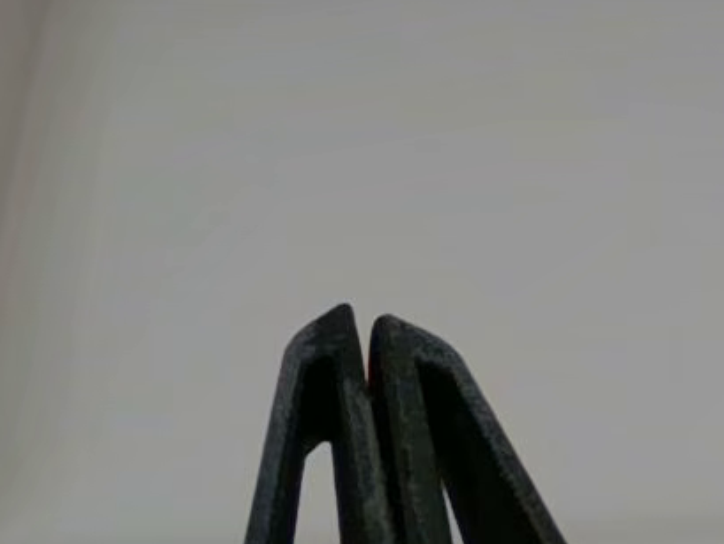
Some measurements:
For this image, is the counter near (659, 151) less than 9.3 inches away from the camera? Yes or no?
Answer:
no
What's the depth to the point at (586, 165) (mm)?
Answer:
about 309 millimeters
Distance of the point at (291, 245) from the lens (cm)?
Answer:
about 28.0 centimeters
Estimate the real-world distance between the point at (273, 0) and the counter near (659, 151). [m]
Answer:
about 0.135 meters
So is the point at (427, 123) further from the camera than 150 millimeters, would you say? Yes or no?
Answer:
yes
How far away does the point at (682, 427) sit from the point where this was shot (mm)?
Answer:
about 238 millimeters
